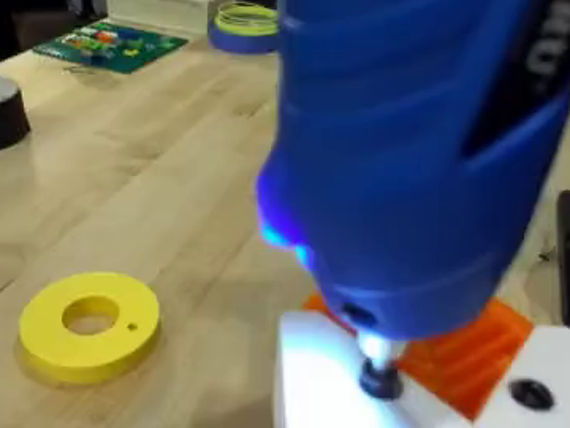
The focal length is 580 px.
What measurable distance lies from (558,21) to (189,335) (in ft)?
1.074

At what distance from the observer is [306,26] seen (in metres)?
0.101

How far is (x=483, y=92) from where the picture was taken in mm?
95

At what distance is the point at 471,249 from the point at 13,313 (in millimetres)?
354

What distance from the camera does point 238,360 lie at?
0.367 metres

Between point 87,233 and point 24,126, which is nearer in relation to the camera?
point 87,233

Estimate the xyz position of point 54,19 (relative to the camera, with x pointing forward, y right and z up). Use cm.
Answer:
(215.7, -86.7, 72.8)

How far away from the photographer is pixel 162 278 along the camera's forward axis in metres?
0.427

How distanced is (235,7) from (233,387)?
2.348ft

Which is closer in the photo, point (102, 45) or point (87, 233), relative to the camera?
point (87, 233)

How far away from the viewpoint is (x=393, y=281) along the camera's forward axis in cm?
11.8

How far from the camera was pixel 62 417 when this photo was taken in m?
0.318

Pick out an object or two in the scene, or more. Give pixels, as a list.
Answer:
- holder (448, 425)

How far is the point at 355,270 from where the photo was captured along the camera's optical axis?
119mm

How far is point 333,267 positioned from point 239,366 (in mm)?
258

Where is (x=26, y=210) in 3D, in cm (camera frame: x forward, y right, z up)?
(48.4, -22.2, 0.3)

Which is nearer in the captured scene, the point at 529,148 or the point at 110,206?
the point at 529,148

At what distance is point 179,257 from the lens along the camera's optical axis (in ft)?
1.474
